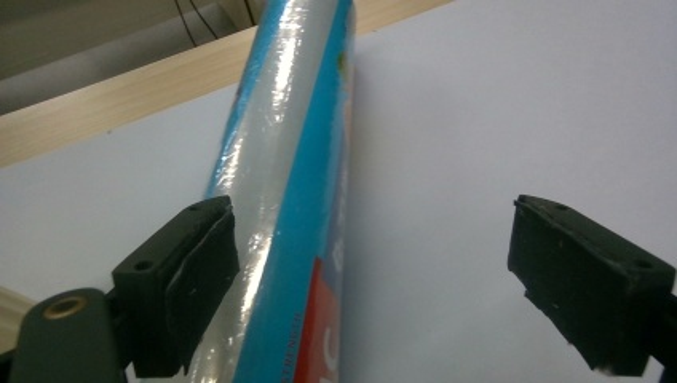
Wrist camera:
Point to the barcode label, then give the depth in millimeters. not visible
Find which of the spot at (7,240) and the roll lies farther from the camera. the spot at (7,240)
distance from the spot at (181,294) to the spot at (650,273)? ~87 millimeters
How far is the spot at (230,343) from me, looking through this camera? ~85 millimeters
